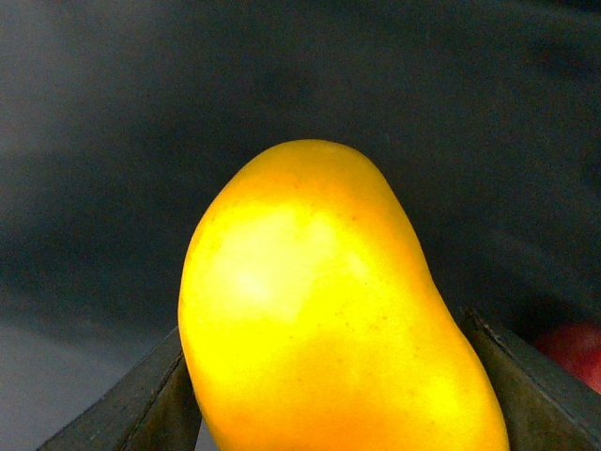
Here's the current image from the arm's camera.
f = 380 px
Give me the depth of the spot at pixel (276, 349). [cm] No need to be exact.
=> Maybe 6 centimeters.
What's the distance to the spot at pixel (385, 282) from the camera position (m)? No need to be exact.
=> The camera is 0.07 meters from the spot at pixel (385, 282).
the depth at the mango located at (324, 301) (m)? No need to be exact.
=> Maybe 0.07 meters.
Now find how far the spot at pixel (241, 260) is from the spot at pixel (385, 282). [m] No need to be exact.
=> Roughly 0.03 meters in a straight line.
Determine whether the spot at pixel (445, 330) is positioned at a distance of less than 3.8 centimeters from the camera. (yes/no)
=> no
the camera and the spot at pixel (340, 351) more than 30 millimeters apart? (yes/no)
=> yes
